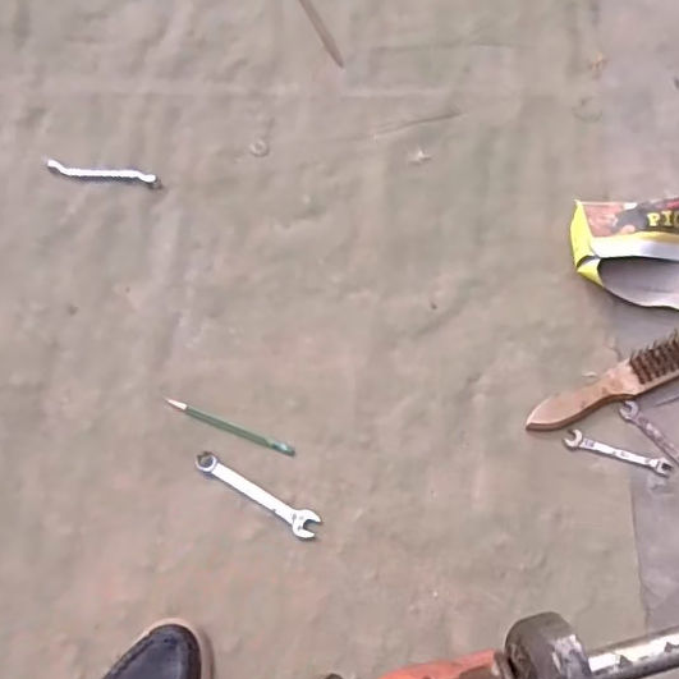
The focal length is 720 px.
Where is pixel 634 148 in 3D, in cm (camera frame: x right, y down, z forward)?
(37.4, -23.6, 92.8)

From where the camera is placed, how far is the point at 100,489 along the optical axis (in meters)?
0.823

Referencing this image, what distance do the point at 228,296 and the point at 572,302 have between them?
0.405m

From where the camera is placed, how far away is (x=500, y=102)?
3.183ft

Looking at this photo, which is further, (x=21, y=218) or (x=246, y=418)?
(x=21, y=218)

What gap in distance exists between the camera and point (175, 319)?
35.12 inches

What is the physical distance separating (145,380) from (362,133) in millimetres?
412

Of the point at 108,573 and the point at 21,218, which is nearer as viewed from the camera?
the point at 108,573

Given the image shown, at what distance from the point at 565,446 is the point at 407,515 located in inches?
7.52

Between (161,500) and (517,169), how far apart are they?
1.902ft

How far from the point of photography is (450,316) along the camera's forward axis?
0.868m

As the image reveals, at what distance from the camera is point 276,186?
94.8cm

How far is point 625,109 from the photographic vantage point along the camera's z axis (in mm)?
954

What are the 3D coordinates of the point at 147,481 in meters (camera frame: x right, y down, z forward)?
(-0.211, 0.162, 0.826)

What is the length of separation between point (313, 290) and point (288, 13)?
15.38 inches

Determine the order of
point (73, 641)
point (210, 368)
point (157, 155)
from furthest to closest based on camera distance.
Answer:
point (157, 155)
point (210, 368)
point (73, 641)

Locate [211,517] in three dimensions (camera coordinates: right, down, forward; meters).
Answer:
(-0.139, 0.198, 0.800)

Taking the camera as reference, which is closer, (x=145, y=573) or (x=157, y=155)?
(x=145, y=573)

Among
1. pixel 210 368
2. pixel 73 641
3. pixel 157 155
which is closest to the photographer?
pixel 73 641

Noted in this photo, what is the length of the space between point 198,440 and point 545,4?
2.418 feet

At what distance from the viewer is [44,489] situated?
0.826m

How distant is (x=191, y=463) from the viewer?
2.687 feet

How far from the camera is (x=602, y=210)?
844mm
